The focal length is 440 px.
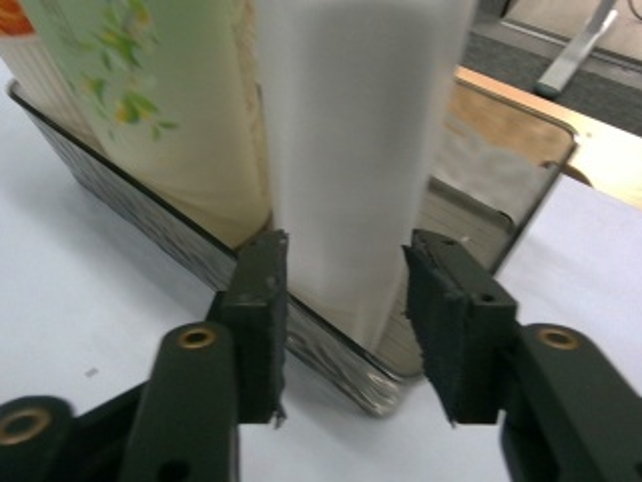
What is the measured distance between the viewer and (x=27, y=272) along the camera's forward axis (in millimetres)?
258

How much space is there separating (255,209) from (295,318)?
9.1 centimetres

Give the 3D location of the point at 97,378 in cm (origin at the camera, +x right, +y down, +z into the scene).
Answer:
(-11.7, 7.2, 22.4)

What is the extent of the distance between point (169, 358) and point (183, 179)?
0.465 feet

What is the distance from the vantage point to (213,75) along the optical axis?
16.1 cm

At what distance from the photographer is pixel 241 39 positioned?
166mm

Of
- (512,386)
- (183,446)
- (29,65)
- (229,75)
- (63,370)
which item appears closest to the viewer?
(183,446)

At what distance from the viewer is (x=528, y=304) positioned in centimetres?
24.3

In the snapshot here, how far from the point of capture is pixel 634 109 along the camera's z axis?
124.7 cm

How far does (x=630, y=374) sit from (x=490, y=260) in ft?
0.288

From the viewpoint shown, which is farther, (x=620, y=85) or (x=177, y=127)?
(x=620, y=85)

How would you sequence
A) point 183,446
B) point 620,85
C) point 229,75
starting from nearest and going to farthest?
point 183,446 → point 229,75 → point 620,85

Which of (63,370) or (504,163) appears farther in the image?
(504,163)

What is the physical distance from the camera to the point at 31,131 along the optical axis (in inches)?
12.64

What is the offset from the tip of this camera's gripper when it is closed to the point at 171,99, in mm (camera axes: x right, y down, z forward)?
(-61, -59, 47)

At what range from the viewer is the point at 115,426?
0.063 metres

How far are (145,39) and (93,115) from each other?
0.051 m

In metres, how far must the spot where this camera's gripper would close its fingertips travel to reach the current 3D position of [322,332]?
0.059

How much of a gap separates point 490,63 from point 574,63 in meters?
0.236

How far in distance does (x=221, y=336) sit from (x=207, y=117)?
0.125 meters

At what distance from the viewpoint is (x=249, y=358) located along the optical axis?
2.95 inches

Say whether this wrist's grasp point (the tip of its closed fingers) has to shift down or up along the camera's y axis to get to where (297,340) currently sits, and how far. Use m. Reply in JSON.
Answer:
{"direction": "down", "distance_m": 0.039}

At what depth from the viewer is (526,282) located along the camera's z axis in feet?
0.822

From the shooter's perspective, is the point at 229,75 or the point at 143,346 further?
the point at 143,346

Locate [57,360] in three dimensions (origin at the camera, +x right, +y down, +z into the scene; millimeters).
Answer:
(-141, 64, 228)

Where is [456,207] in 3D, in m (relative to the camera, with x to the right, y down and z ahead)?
(0.085, -0.021, 0.278)

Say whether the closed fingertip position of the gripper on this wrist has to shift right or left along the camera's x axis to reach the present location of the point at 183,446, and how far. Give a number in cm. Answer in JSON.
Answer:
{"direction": "left", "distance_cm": 2.2}
